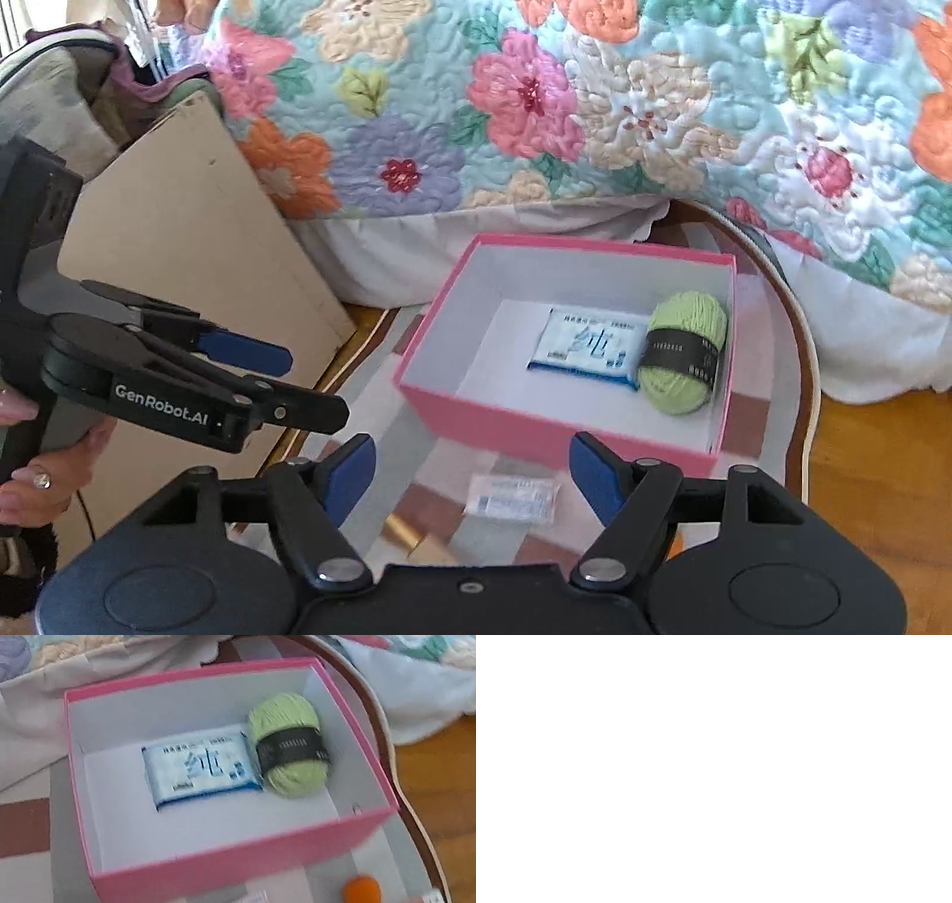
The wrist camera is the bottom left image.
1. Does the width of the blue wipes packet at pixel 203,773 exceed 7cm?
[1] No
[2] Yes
[2]
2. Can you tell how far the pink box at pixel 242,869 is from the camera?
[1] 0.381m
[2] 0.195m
[1]
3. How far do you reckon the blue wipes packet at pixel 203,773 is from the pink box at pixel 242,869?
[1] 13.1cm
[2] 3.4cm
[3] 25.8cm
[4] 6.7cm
[1]
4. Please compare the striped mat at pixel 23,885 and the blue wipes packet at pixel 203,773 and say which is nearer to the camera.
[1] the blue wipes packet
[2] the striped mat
[2]
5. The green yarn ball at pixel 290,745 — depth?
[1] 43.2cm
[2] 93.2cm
[1]
